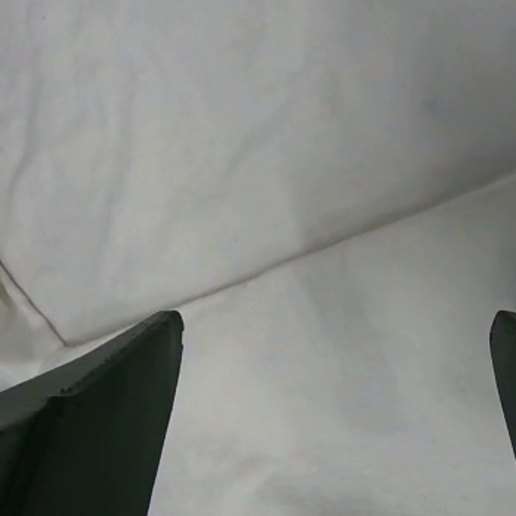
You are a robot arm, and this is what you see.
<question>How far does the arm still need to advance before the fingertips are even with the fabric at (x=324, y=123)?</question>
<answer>Along the gripper's pointing direction, the fabric at (x=324, y=123) lies ahead of the fingertips by 66 millimeters.</answer>
